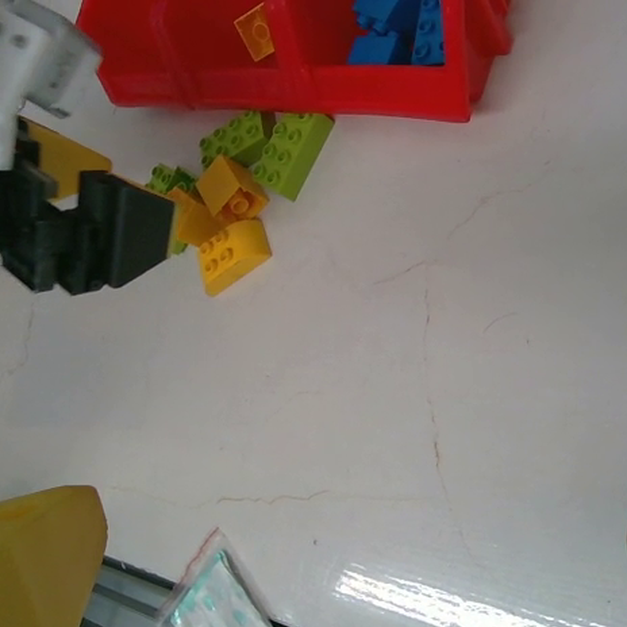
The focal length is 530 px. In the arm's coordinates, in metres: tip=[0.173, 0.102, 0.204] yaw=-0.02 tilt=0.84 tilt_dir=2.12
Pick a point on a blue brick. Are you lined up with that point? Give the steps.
Blue brick: pixel (372, 50)
Where the gripper would land if it went straight down: (572, 464)
Offset right in the picture ≈ -0.091 m
Offset up in the picture ≈ 0.244 m
Picture right, in the arm's axes = (cos(yaw), sin(yaw)) = (cos(-0.02), sin(-0.02)) = (1.000, -0.020)
Picture up, in the arm's axes = (-sin(yaw), cos(yaw)) = (0.020, 1.000)
Move = offset right × picture right + offset up × picture up = -0.091 × (1.000, -0.020) + 0.244 × (0.020, 1.000) = (-0.086, 0.246) m
Goal = tip + move = (0.173, 0.102) + (-0.086, 0.246) = (0.087, 0.348) m
Distance to move = √((-0.086)² + 0.246²) = 0.261 m
Lined up (within 0.02 m)? 0.261 ≥ 0.02, so no
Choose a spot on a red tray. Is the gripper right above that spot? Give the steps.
Red tray: pixel (174, 53)
Where the gripper would land if it went straight down: (572, 464)
Offset right in the picture ≈ -0.240 m
Offset up in the picture ≈ 0.286 m
Picture right, in the arm's axes = (cos(yaw), sin(yaw)) = (cos(-0.02), sin(-0.02)) = (1.000, -0.020)
Picture up, in the arm's axes = (-sin(yaw), cos(yaw)) = (0.020, 1.000)
Move = offset right × picture right + offset up × picture up = -0.240 × (1.000, -0.020) + 0.286 × (0.020, 1.000) = (-0.234, 0.291) m
Goal = tip + move = (0.173, 0.102) + (-0.234, 0.291) = (-0.061, 0.393) m
Distance to move = √((-0.234)² + 0.291²) = 0.373 m
Lined up (within 0.02 m)? 0.373 ≥ 0.02, so no
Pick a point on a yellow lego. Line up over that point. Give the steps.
Yellow lego: pixel (237, 249)
Where the gripper would land if it went straight down: (572, 464)
Offset right in the picture ≈ -0.214 m
Offset up in the picture ≈ 0.145 m
Picture right, in the arm's axes = (cos(yaw), sin(yaw)) = (cos(-0.02), sin(-0.02)) = (1.000, -0.020)
Picture up, in the arm's axes = (-sin(yaw), cos(yaw)) = (0.020, 1.000)
Move = offset right × picture right + offset up × picture up = -0.214 × (1.000, -0.020) + 0.145 × (0.020, 1.000) = (-0.211, 0.149) m
Goal = tip + move = (0.173, 0.102) + (-0.211, 0.149) = (-0.038, 0.251) m
Distance to move = √((-0.211)² + 0.149²) = 0.258 m
Lined up already (within 0.02 m)? 0.258 ≥ 0.02, so no
